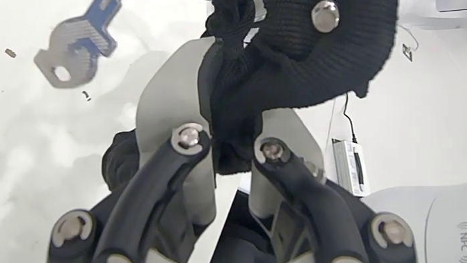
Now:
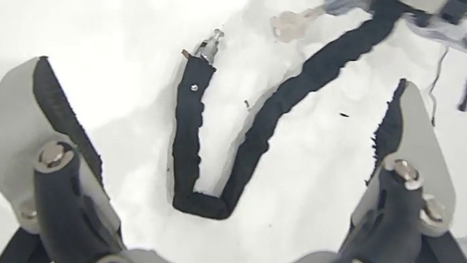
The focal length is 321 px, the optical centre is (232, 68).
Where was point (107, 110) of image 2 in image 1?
out of view
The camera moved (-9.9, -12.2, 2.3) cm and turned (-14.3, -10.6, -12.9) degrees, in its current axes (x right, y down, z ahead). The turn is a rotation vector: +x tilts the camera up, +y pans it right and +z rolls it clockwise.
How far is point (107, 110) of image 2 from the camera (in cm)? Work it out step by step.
In image 1: out of view, so can't triangulate
Depth by eye ≈ 26.0 cm
